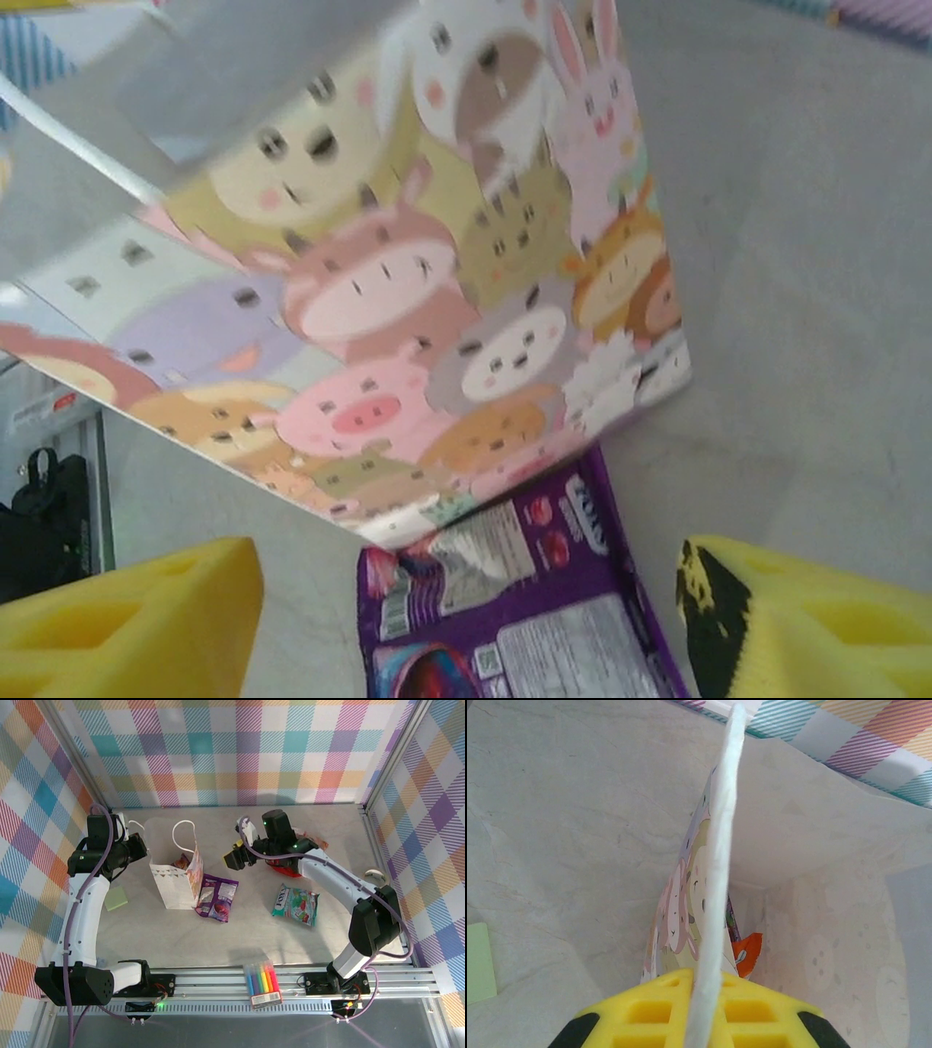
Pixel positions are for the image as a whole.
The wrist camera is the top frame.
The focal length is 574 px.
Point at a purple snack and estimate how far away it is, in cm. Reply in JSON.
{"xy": [539, 611], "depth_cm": 27.1}
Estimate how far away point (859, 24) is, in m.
0.457
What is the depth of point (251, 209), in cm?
13.6
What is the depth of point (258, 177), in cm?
13.1
